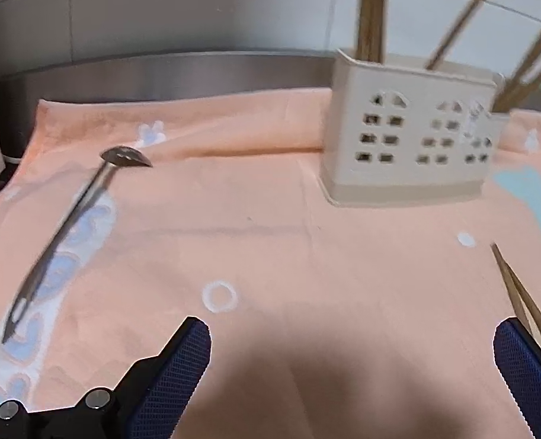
1. How far off is point column 532, row 399 from whoever took this picture (millimeters)?
68
2. Next: point column 165, row 114 or point column 506, row 398, which is closer to the camera?
point column 506, row 398
3. What's the camera's distance to point column 109, row 9 (millimeters)?
358
4. camera distance: point column 445, row 247 less than point column 198, row 22?
Yep
5. How far away from the viewer does point column 439, row 370 sit (millimeters)?
206
